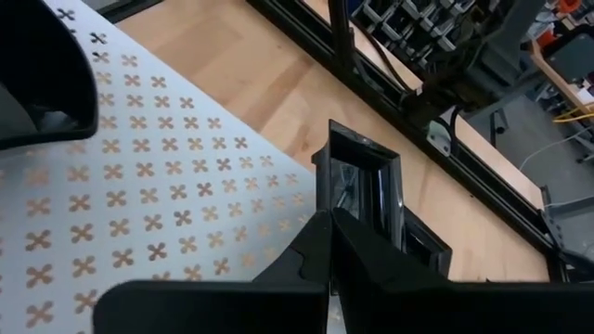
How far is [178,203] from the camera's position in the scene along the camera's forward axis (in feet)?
0.404

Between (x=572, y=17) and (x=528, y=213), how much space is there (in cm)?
174.6

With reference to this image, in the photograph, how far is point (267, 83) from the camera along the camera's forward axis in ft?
1.231

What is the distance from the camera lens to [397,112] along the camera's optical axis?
464mm

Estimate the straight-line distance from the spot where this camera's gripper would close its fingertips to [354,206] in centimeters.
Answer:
2.5

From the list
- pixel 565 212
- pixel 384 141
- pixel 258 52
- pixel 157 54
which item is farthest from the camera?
pixel 565 212

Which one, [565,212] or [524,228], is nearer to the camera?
[524,228]

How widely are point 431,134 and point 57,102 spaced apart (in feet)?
1.562

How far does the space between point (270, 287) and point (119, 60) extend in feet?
0.475

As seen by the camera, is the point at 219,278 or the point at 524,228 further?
the point at 524,228

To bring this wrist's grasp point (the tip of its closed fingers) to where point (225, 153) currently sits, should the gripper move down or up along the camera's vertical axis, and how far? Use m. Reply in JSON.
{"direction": "up", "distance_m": 0.026}

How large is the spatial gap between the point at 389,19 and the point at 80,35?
2.040 meters

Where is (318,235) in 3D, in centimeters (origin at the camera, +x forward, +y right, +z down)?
(8.1, 0.5, 1.8)

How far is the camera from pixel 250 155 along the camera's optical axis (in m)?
0.150

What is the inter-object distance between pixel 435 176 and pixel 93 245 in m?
0.472

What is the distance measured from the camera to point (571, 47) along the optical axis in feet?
5.271

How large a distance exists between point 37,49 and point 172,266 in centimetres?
8.4

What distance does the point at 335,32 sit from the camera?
16.04 inches

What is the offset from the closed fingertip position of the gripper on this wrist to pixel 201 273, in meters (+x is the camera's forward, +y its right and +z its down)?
(0.006, -0.048, 0.022)

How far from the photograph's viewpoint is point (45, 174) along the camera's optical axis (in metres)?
0.105

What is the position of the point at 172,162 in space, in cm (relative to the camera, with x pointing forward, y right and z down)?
(12.9, -5.5, -0.3)

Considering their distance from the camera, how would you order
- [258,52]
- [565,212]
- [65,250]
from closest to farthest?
[65,250], [258,52], [565,212]

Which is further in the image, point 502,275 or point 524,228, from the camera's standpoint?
point 524,228

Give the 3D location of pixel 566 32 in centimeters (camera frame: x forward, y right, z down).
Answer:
(164.7, 148.5, -75.5)

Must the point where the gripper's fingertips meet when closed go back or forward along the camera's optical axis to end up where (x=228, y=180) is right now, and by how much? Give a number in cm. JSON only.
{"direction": "forward", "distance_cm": 3.0}

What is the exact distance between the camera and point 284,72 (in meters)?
0.400

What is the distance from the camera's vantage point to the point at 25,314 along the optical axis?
0.287 ft
